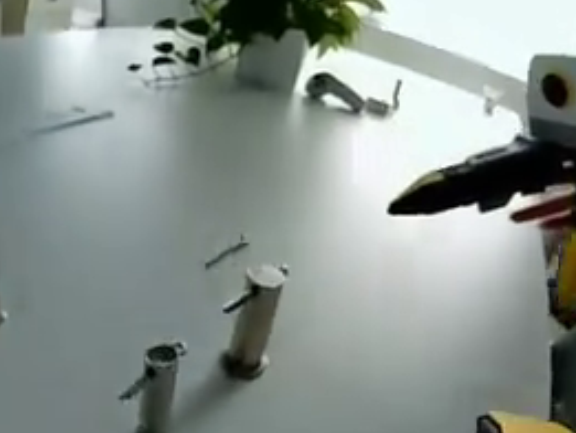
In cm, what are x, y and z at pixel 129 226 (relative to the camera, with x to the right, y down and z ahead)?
(-12.8, 0.8, 36.3)

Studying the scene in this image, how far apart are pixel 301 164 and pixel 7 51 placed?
2.238ft

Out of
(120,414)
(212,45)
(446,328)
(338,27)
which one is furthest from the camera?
(338,27)

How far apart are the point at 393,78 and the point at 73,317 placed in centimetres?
148.9

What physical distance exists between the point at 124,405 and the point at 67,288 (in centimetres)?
10.1

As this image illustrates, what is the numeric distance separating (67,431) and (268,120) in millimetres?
586

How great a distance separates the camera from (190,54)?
2.416 ft

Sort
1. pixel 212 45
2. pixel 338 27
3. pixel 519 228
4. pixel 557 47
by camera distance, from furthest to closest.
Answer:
1. pixel 557 47
2. pixel 338 27
3. pixel 212 45
4. pixel 519 228

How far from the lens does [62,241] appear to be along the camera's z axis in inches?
12.60

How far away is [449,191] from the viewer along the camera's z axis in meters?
0.32

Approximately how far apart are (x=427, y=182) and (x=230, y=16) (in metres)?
0.64

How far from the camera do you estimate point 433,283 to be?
411 mm

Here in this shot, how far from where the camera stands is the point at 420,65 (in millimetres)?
2414

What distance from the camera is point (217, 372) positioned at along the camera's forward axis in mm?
257

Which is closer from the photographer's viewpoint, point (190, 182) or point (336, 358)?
point (336, 358)

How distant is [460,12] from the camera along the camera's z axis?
2228 mm

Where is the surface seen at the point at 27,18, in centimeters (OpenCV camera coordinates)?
(-173.3, -138.6, 263.5)

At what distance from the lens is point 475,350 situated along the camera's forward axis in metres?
0.34

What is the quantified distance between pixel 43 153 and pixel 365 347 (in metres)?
0.37

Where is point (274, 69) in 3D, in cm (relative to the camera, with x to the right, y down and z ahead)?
(-2.0, -29.1, 90.0)

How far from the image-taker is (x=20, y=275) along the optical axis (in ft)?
0.90

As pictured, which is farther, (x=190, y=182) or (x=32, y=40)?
(x=32, y=40)
